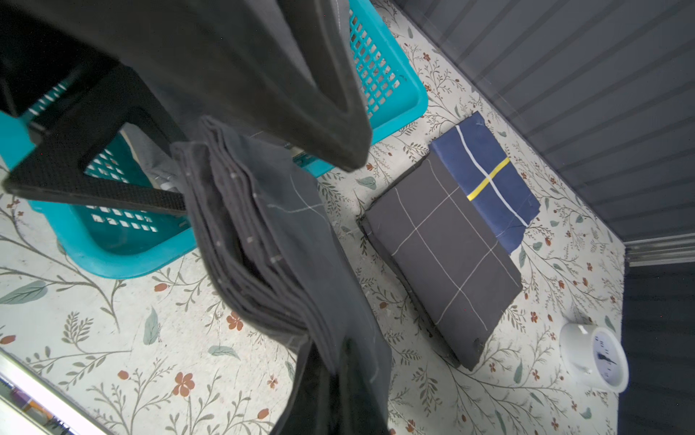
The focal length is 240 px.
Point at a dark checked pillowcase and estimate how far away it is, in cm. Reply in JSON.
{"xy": [423, 225], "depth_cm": 34.6}
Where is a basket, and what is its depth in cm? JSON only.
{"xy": [394, 91], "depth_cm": 31.0}
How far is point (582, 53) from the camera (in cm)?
42.3
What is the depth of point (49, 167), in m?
0.09
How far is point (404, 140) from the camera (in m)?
0.41
